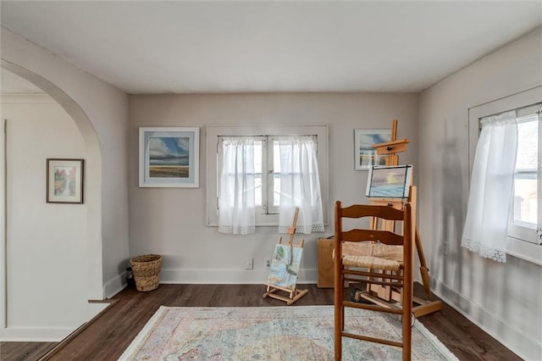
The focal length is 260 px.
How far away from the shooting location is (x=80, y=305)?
10.5 feet

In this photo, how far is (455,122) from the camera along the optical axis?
8.91 ft

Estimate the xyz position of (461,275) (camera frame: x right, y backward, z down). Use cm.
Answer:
(189, -262, 95)

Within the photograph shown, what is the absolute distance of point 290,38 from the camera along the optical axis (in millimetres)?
1997

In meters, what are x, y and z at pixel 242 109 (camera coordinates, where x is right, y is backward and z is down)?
(-0.36, -3.37, -0.90)

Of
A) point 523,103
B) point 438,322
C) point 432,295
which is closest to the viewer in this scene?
point 523,103

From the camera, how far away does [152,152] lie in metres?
3.38

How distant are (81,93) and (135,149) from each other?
920mm

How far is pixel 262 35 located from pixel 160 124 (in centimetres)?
201

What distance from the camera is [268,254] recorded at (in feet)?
11.0

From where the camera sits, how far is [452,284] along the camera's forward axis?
2.74 m

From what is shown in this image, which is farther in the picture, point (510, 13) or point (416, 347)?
point (416, 347)

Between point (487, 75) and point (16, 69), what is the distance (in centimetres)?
387

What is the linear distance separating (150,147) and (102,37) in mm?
1535

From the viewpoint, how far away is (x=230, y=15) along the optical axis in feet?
5.63

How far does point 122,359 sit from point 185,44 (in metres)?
2.43

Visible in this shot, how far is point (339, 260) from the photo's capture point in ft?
6.28

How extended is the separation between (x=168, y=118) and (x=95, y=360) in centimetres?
257

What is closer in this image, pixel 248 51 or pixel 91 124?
pixel 248 51

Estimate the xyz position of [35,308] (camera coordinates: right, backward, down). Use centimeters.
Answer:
(-284, -320, 154)

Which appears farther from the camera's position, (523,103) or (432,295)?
(432,295)

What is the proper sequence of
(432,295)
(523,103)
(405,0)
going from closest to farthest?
1. (405,0)
2. (523,103)
3. (432,295)

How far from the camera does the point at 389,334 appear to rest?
87.0 inches
